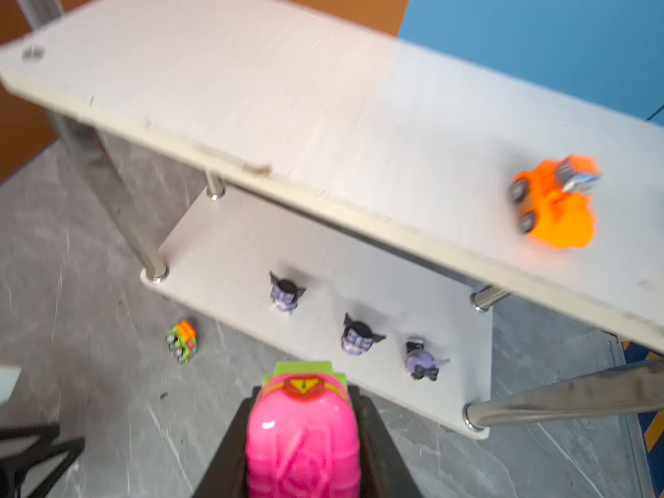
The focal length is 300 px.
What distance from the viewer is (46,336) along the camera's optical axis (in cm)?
39.9

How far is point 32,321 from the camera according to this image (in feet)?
1.325

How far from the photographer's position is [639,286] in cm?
17.3

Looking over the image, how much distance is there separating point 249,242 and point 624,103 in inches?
20.24

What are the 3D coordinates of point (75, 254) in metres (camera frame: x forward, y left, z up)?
(0.463, 0.424, -0.009)

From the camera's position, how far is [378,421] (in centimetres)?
8.3

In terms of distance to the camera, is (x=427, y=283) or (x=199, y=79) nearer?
(x=199, y=79)

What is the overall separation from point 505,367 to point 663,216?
378 millimetres

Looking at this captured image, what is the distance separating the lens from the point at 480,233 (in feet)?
0.561

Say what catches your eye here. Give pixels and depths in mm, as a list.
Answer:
- pink car (301, 456): 66 mm

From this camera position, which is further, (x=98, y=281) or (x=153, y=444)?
(x=98, y=281)

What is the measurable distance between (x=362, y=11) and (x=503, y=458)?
23.71 inches

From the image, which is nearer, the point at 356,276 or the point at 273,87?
the point at 273,87

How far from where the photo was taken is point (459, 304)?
486 mm

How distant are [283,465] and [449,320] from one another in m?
0.446

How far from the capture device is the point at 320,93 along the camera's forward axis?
212 millimetres

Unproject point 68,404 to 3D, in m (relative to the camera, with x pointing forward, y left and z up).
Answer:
(0.369, 0.343, -0.190)

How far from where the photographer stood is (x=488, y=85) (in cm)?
26.1
